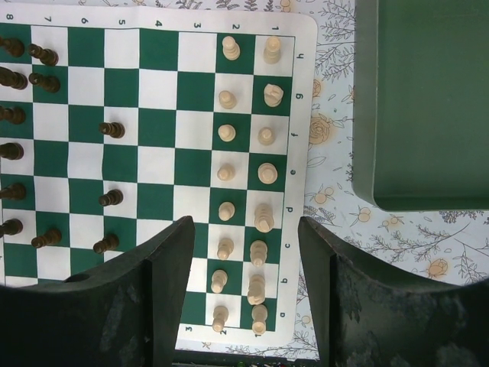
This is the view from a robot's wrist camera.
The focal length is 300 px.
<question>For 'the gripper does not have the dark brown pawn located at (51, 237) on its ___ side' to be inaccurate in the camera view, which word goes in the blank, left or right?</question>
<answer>left</answer>
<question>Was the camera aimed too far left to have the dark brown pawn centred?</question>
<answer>no</answer>
